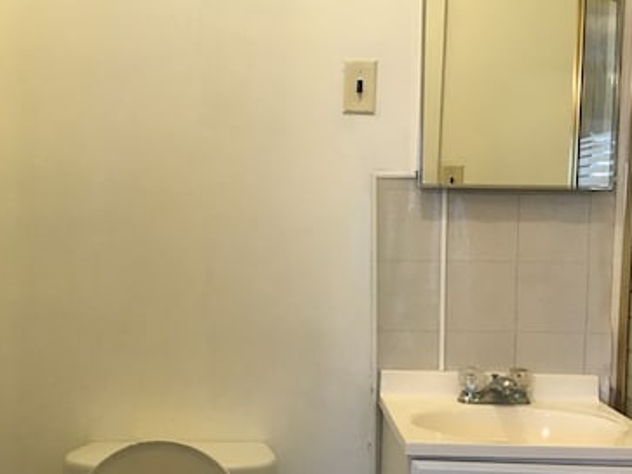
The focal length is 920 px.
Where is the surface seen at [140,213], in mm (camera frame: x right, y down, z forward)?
(-378, -49, 2005)

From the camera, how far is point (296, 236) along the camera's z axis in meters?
2.01

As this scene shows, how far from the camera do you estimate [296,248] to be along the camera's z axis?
79.0 inches

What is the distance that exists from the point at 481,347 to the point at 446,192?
35 centimetres

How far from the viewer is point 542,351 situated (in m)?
2.01

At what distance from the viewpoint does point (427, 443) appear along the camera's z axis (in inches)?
62.2

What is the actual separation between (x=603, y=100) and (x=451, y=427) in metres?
0.78

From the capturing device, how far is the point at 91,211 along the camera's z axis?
6.58 ft

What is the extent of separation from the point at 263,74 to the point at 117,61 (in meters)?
0.31

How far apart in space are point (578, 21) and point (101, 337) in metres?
1.23

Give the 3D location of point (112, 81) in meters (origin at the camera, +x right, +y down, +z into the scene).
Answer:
(-0.43, -0.33, 2.00)

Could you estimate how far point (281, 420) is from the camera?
201cm

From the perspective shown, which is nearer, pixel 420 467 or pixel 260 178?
pixel 420 467

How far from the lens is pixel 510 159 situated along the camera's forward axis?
199 cm

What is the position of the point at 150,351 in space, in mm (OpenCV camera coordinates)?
(-360, 249, 2009)

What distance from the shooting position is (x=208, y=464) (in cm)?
173

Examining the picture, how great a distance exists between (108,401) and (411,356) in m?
0.67

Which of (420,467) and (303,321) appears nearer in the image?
(420,467)

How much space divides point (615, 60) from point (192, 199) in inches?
37.8

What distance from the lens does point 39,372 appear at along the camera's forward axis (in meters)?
2.01
